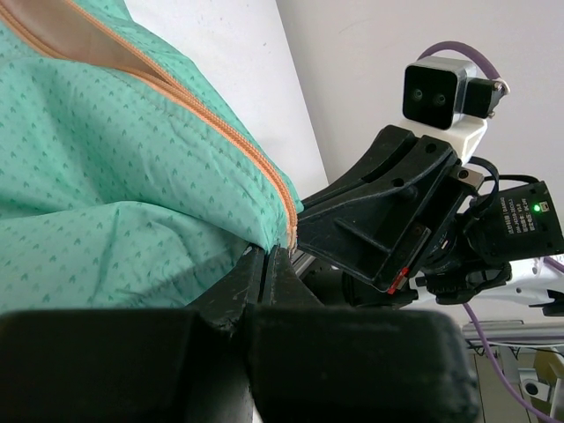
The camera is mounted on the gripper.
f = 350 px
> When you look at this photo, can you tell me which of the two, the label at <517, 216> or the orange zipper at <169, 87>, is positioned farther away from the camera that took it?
The label
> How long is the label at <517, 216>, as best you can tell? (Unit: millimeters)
27 mm
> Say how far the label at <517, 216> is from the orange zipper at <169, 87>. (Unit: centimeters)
25.3 cm
